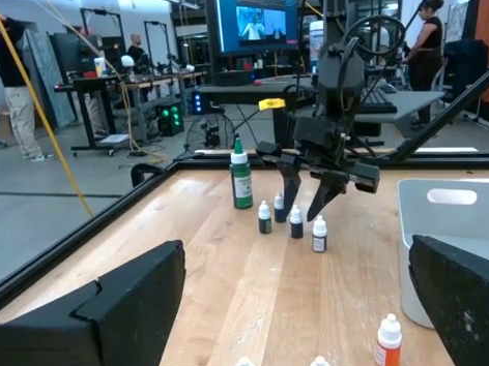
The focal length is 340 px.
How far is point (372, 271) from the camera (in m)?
0.395
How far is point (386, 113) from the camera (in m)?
0.955
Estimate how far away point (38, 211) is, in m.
2.751
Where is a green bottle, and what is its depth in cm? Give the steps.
Position in the image: (241, 173)
Edge pixels: (237, 137), (243, 207)
Size in pixels = √((243 − 237)² + (207 − 137)²) = 70 px
Real size ≈ 12.0 cm
Distance from the camera = focal length × real size / size in pixels = 340 × 12.0 / 70 = 58.3 cm
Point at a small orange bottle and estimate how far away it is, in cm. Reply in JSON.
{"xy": [389, 339], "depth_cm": 26.0}
